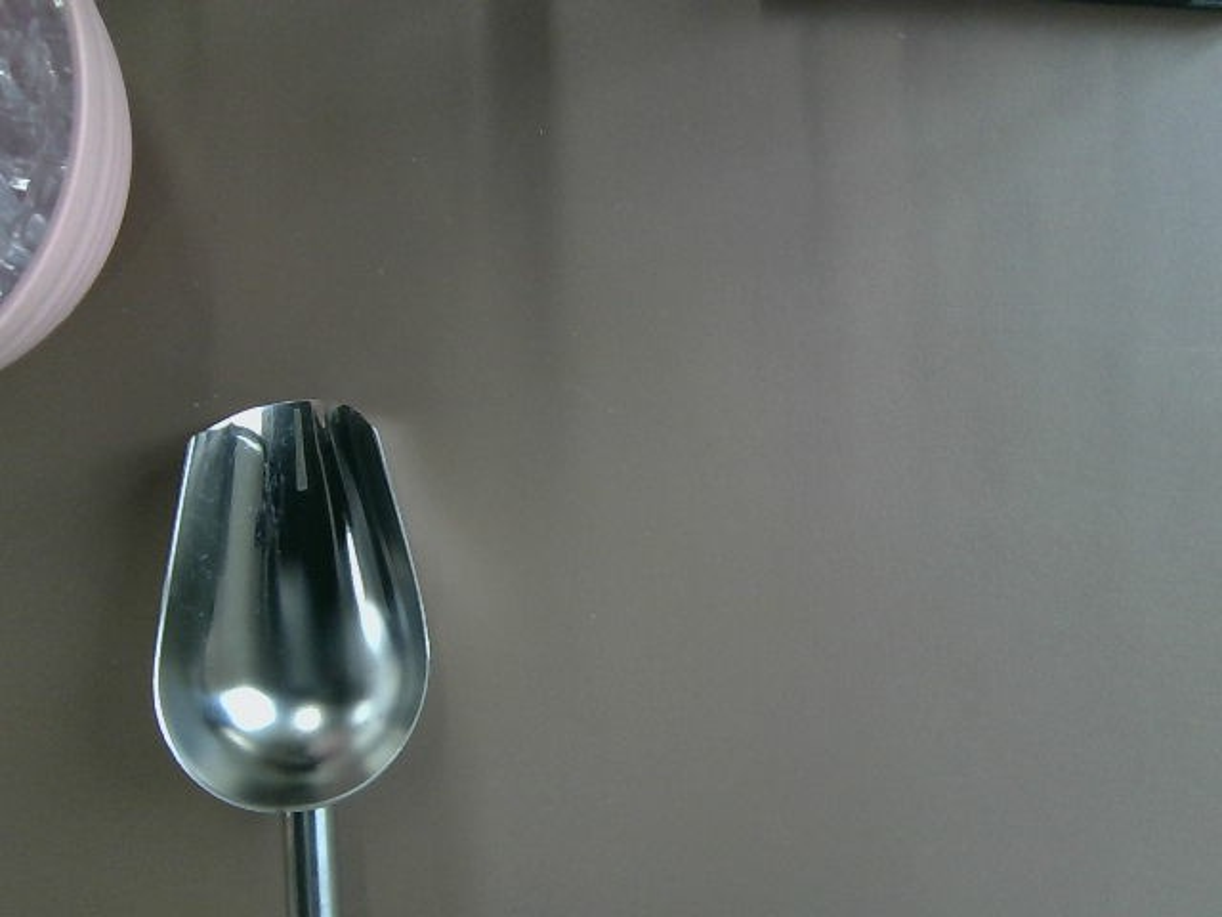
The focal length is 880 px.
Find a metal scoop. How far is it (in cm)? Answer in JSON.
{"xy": [291, 673], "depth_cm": 33.4}
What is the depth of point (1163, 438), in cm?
38.0
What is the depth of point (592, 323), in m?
0.363
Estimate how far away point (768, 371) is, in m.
0.368
